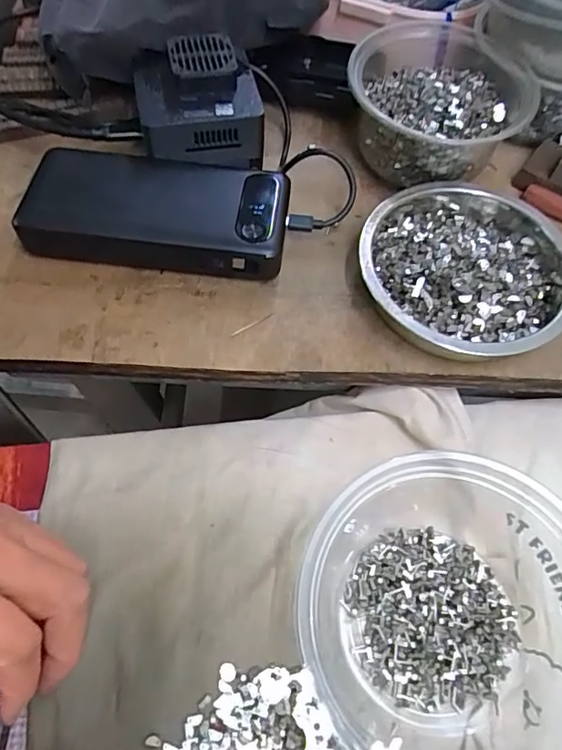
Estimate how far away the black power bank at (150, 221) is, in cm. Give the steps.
Opposite edges: (21, 199), (286, 230)
Actual size ≈ 16.5 cm
Size in the image = sqrt((286 - 21)^2 + (230 - 199)^2) = 267 px
Focal length ≈ 530 px
Depth = focal length * actual size / size in the image = 530 * 16.5 / 267 = 32.8 cm
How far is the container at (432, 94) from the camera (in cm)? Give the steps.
Opposite edges: (349, 89), (540, 89)
Actual size ≈ 12.5 cm
Size in the image = 540 - 349 = 191 px
Depth = focal length * actual size / size in the image = 530 * 12.5 / 191 = 34.7 cm
